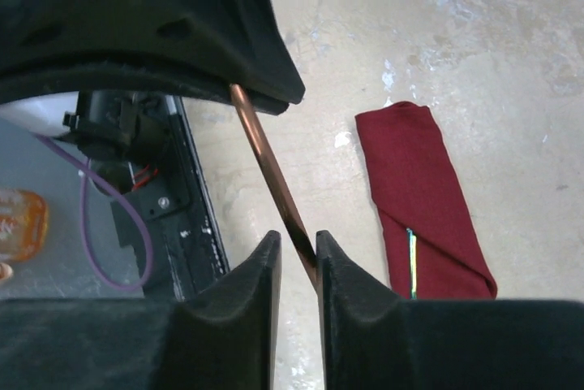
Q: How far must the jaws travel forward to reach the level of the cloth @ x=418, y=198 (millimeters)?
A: 143 millimeters in the pointing direction.
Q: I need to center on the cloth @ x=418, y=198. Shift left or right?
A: For the cloth @ x=418, y=198, it's right.
